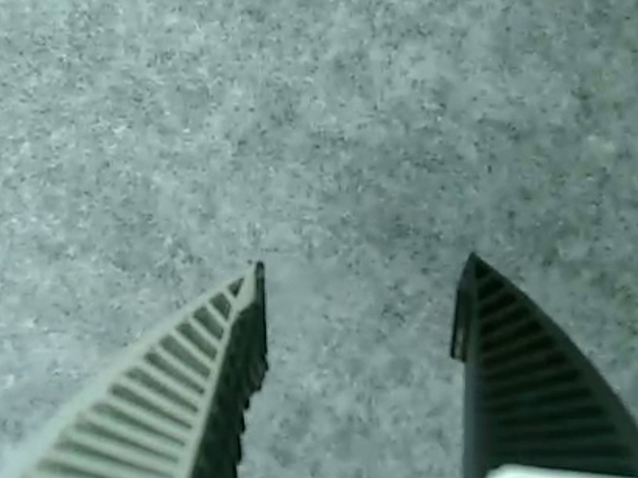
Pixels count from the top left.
Q1. The spot at pixel x=532, y=154 is how far from the camera in metres?
A1. 0.18 m

Q2. What's the range from the camera to the spot at pixel x=413, y=282 in metres?
A2. 0.18 m

Q3. How far is the spot at pixel x=532, y=154 to the spot at pixel x=604, y=347 in metres?
A3. 0.06 m

Q4. What depth does the camera see the spot at pixel x=357, y=277 at in metres?
A4. 0.18 m

Q5. Is the spot at pixel x=198, y=122 out past 0.3 m from the camera? Reply YES or NO.
A5. NO

Q6. depth of the spot at pixel x=599, y=231
Give it in metres.
A6. 0.19 m

Q7. Between the spot at pixel x=604, y=347 and the spot at pixel x=151, y=441, which is further from where the shot was taken?
A7. the spot at pixel x=604, y=347

